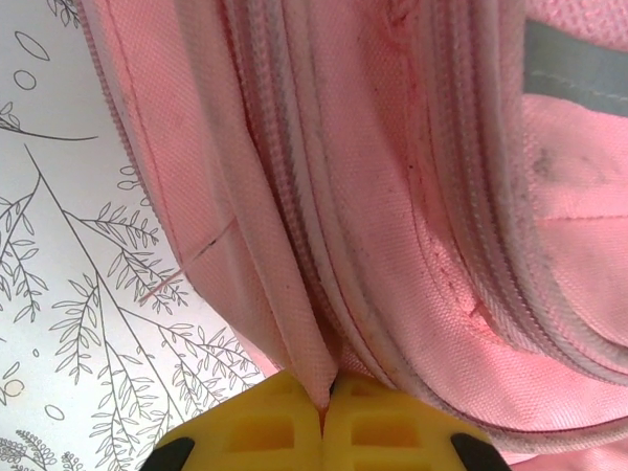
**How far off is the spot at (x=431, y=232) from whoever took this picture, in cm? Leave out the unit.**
8.1

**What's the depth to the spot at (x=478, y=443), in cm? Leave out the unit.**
6.0

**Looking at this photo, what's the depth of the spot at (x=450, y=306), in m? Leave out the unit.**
0.083

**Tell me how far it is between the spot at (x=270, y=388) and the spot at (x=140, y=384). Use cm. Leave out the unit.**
10.4

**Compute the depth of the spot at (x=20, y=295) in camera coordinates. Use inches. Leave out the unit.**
5.5

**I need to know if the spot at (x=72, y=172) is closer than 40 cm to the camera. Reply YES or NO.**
YES

